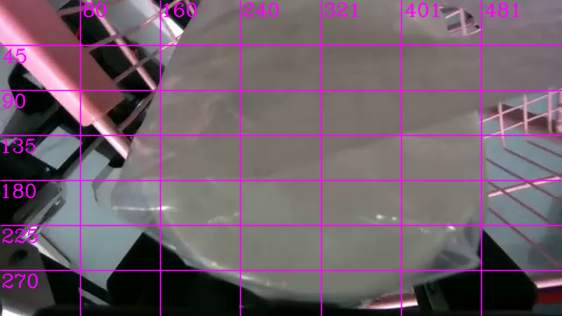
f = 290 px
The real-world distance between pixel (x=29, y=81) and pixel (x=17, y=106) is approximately 70 millimetres.
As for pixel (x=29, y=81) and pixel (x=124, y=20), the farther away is pixel (x=29, y=81).
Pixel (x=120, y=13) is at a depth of 573 millimetres.
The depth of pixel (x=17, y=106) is 697 millimetres.
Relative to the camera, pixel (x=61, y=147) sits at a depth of 907 millimetres.
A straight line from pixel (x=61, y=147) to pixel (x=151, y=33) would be 569 millimetres long.
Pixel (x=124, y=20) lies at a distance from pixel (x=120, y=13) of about 13 millimetres.
